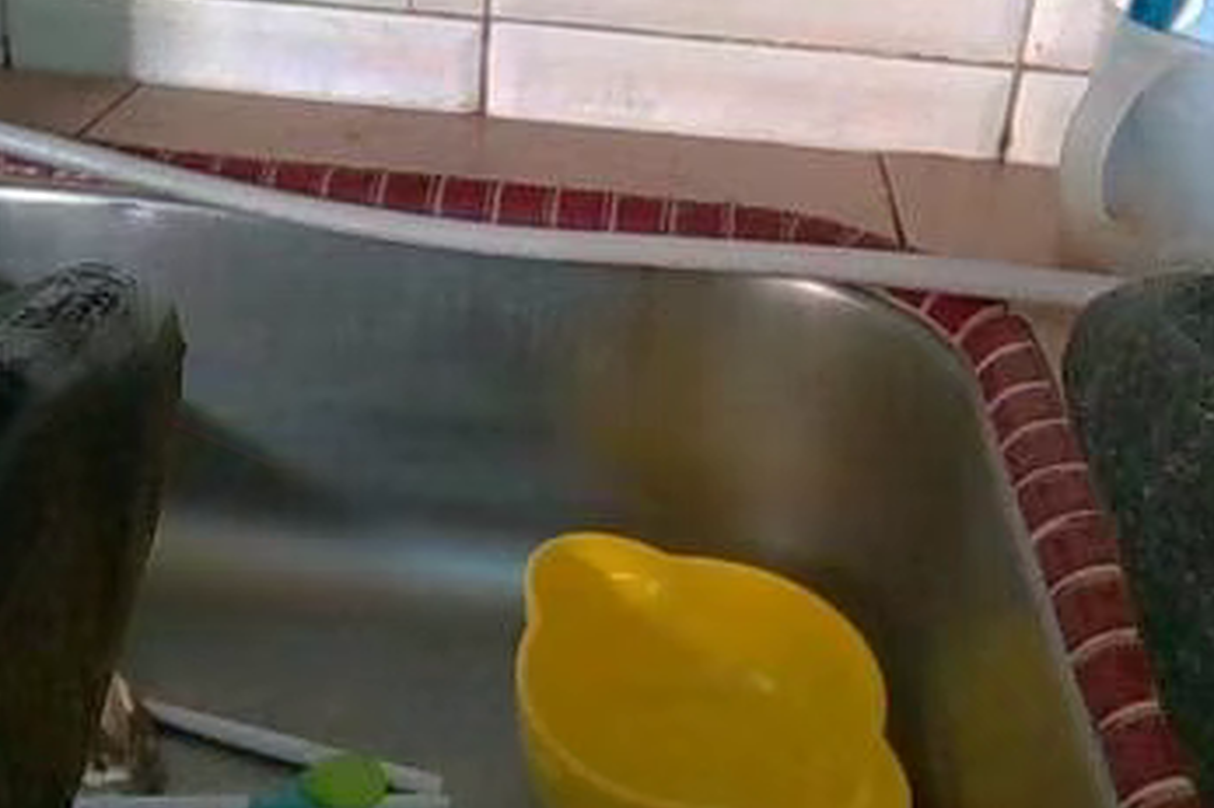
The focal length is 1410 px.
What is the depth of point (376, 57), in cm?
52.6
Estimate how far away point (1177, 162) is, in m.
0.395
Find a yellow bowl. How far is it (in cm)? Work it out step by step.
Pixel: (697, 704)
Opposite edges: (518, 710), (882, 719)
Apparent size = √((882 − 518)² + (719 − 710)²) = 364 px
True size ≈ 10.2 cm
Depth = focal length × true size / apparent size = 1410 × 10.2 / 364 = 39.5 cm
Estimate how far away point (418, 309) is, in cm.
46.6
